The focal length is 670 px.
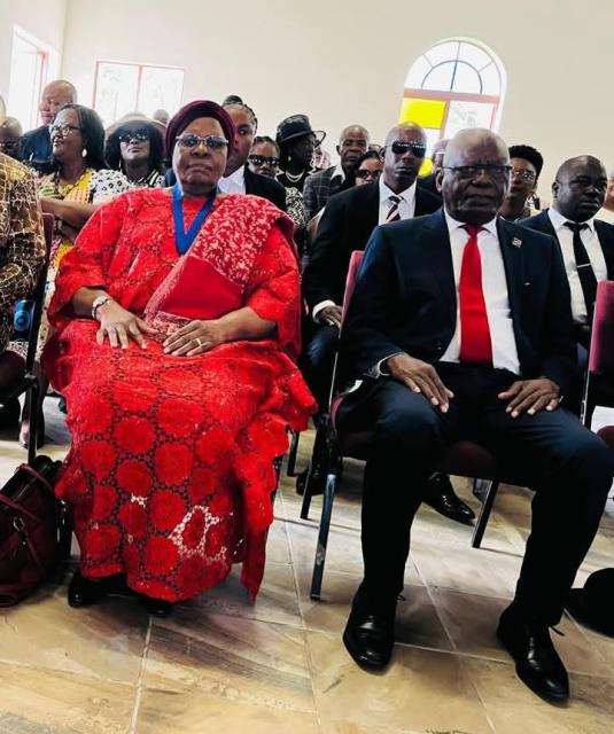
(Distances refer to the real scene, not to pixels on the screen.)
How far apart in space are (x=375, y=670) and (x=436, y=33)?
9.60m

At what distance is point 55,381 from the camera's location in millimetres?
2025

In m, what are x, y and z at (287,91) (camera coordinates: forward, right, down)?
(9.58, -0.28, -3.93)

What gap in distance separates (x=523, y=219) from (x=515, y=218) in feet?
0.89

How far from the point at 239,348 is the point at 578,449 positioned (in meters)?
0.95

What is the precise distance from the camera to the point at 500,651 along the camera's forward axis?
183 cm

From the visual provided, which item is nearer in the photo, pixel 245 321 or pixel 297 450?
pixel 245 321

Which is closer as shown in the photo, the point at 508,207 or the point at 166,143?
the point at 166,143

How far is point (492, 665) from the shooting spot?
1762mm

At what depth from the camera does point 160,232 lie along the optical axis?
2.06 metres

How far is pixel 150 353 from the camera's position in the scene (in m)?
1.84

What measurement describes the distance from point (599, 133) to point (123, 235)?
30.8ft

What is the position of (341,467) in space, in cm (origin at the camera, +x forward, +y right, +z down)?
(296, 15, 44)

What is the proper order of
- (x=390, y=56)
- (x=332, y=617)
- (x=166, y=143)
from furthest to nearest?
(x=390, y=56) → (x=166, y=143) → (x=332, y=617)

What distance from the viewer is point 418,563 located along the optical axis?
7.52 ft

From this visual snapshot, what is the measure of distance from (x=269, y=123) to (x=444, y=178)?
8.14 metres

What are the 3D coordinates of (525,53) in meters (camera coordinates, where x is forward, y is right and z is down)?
(9.45, 3.06, -4.41)

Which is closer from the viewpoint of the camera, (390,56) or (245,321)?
(245,321)

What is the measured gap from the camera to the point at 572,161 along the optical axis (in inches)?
124

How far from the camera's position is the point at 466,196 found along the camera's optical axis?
6.79ft

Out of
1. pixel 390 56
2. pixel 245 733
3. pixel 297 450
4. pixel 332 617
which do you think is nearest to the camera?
pixel 245 733

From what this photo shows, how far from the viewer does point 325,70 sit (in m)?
9.55

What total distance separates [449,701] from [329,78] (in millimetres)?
9365
